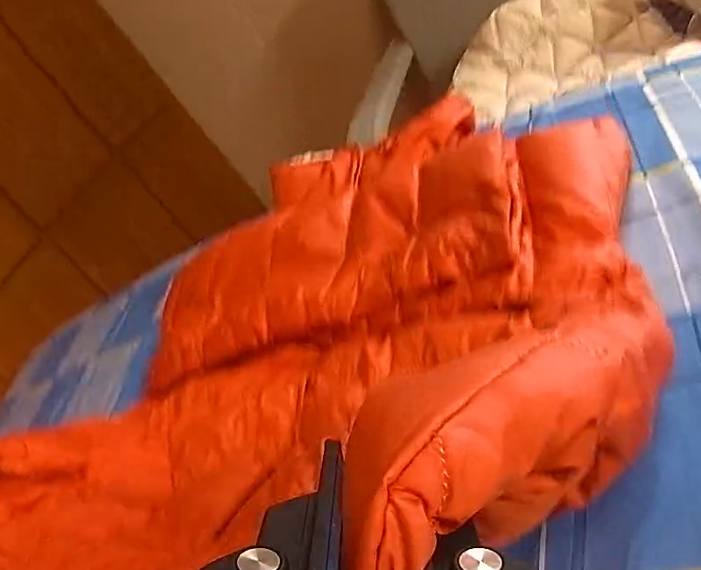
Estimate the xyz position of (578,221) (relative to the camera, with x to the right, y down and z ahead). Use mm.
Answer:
(138, -41, 308)

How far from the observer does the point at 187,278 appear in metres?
0.524

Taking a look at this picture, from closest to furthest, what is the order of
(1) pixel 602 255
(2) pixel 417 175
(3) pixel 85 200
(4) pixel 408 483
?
(4) pixel 408 483 → (1) pixel 602 255 → (2) pixel 417 175 → (3) pixel 85 200

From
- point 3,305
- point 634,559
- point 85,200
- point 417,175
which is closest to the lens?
point 634,559

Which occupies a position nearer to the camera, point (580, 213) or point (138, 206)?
point (580, 213)

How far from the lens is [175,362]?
469 millimetres

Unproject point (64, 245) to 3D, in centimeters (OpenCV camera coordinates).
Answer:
(-81.3, -12.4, 138.7)

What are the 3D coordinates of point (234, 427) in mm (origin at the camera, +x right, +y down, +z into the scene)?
(-79, 96, 353)

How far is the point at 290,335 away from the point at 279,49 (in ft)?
4.829

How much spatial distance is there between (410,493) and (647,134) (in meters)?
0.438

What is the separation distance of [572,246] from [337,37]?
4.747 feet

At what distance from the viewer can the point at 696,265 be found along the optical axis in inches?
11.25

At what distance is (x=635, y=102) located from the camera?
45.1 centimetres

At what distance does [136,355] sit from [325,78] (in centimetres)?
124.1

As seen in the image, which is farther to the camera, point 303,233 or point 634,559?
point 303,233

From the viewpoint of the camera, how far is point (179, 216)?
1751 mm

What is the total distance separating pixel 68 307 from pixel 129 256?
10.56 inches

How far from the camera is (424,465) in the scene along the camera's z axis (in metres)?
0.096

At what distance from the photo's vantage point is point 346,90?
165.9 cm

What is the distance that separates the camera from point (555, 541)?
0.225m

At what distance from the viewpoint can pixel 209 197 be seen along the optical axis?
6.198 feet

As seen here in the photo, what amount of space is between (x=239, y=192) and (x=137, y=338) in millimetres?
1367

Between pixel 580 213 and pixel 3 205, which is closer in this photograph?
pixel 580 213
